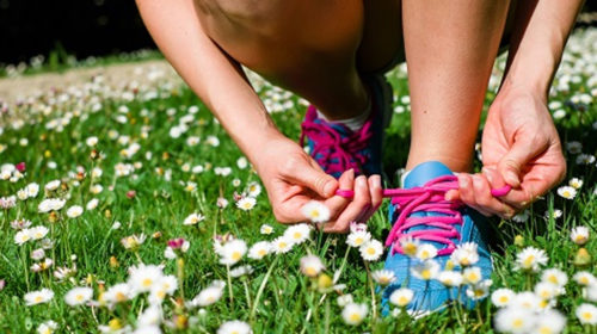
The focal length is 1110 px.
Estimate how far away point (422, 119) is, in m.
1.361
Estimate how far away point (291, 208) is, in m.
1.320
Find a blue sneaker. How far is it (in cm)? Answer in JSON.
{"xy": [435, 230], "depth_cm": 130.0}
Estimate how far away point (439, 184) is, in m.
1.320
